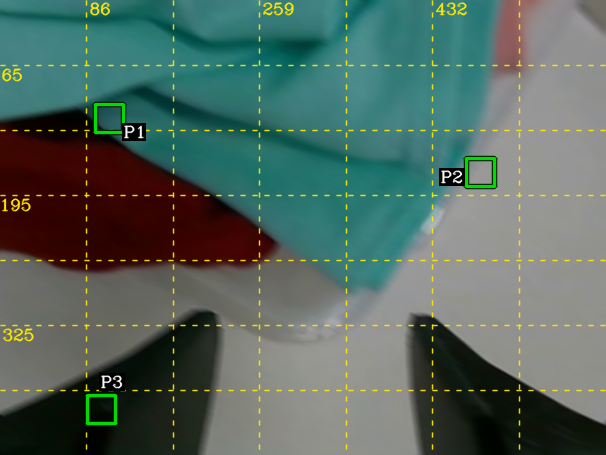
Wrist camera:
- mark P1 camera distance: 0.207 m
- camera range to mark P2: 0.360 m
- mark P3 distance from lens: 0.085 m
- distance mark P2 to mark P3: 0.314 m
